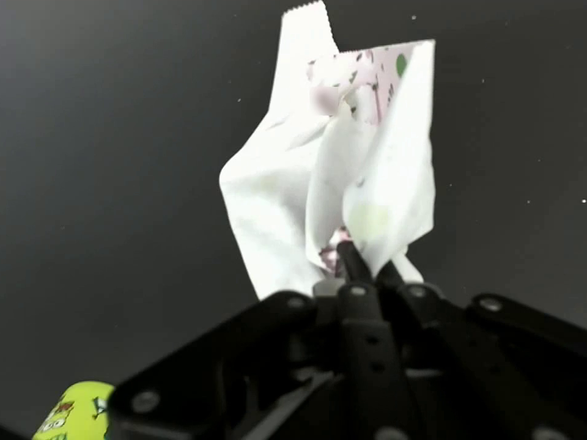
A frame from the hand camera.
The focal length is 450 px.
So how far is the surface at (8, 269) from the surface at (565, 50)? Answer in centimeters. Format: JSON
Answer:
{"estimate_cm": 45.9}
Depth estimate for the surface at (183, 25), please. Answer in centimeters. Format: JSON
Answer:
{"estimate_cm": 29.1}
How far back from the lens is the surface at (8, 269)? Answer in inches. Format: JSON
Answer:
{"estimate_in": 15.4}
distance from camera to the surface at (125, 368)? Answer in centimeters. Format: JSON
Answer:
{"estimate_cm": 43.7}
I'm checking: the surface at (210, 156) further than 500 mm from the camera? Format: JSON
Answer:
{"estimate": false}
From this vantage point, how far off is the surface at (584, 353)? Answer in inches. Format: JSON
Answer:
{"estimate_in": 4.0}
